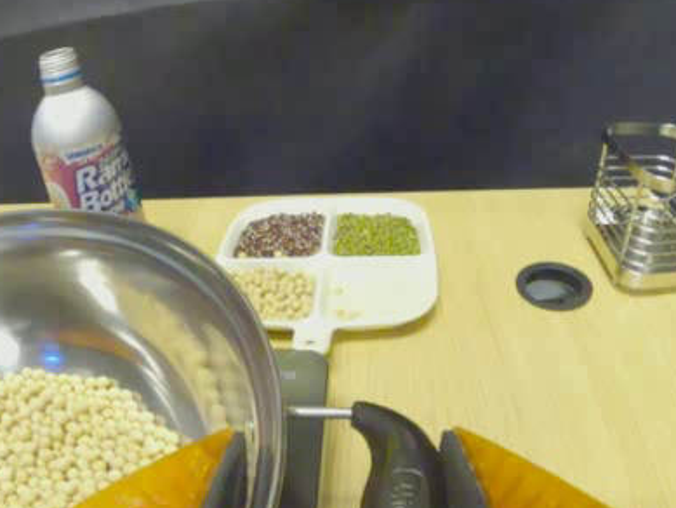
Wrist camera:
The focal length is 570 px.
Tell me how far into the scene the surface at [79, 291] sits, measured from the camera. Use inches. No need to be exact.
9 inches
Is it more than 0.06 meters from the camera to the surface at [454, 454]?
Yes
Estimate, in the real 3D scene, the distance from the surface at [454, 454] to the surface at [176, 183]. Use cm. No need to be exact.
59 centimeters
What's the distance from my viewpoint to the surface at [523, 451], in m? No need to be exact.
0.26 meters
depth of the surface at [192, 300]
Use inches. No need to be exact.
8 inches
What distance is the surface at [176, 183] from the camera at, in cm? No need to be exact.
65 centimeters
